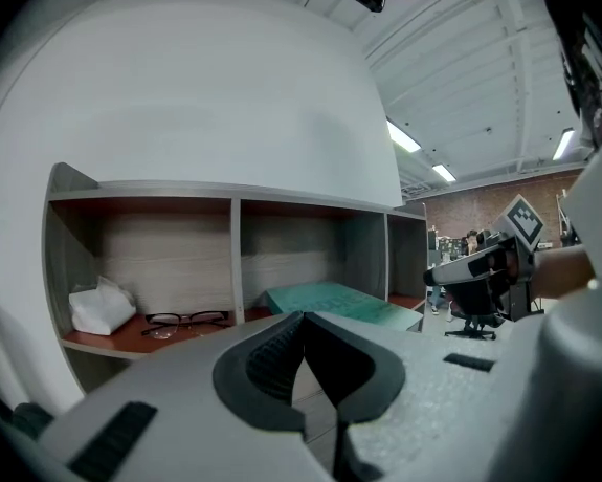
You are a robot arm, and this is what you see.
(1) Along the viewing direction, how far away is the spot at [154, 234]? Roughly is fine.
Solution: 0.23 meters
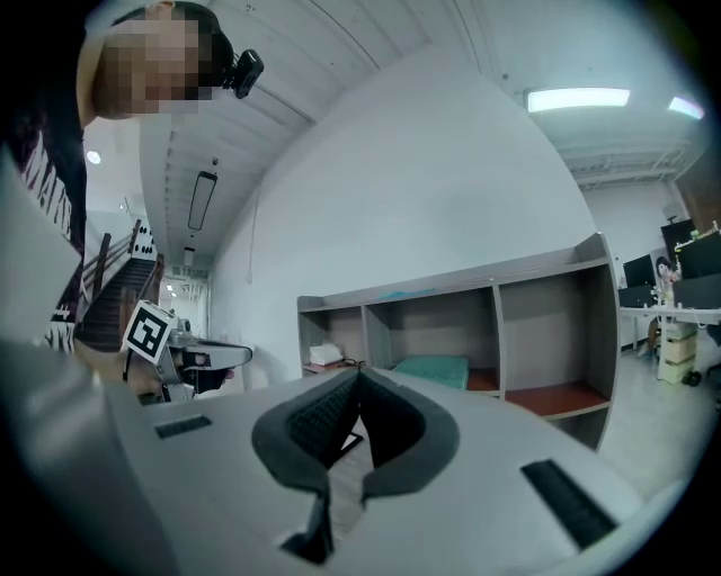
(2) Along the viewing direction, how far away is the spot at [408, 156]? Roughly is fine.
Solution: 0.53 meters
